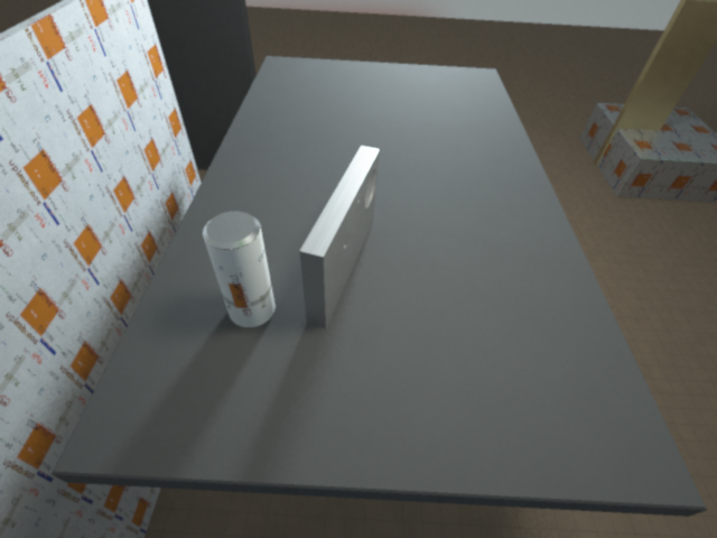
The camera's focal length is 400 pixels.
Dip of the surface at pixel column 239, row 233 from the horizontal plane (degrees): 1 degree
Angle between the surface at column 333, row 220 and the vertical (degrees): 90 degrees
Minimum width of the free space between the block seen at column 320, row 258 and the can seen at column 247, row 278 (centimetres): 4.1 cm
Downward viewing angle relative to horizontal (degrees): 47 degrees
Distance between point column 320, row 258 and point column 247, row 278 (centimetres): 8.0 cm
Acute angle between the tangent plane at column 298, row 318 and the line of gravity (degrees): 90 degrees
